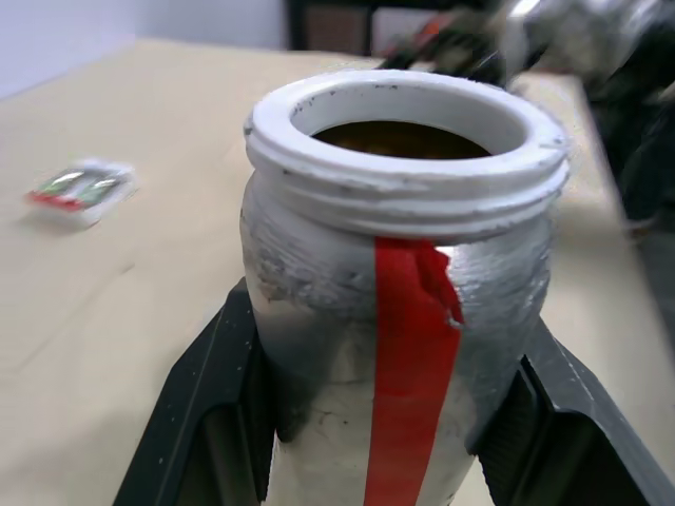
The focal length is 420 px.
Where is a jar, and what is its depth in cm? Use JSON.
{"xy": [322, 200], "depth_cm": 5.1}
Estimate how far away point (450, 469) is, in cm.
7.0
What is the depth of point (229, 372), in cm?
6.1
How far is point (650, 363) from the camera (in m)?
0.243
